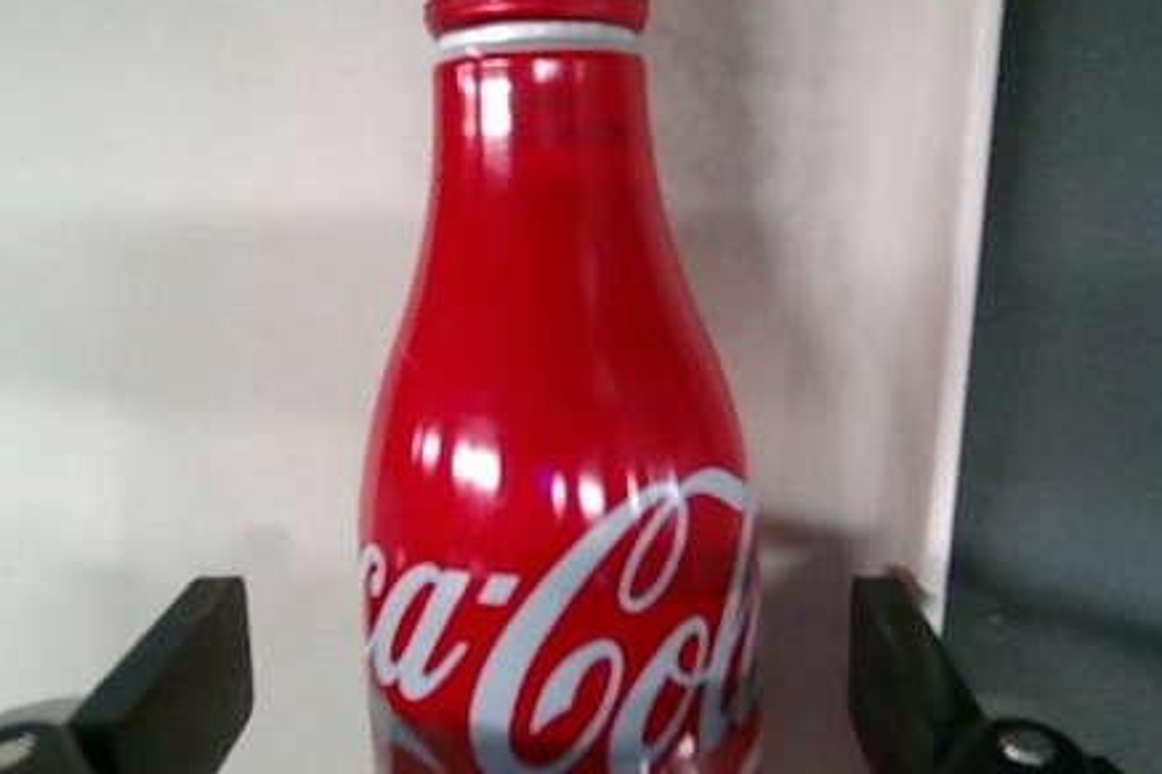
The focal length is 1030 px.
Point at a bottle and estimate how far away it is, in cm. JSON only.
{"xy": [559, 559], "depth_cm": 11.8}
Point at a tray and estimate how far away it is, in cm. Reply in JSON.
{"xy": [152, 376], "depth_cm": 18.7}
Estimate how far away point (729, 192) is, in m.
0.163
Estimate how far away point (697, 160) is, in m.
0.164
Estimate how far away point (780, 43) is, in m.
0.160
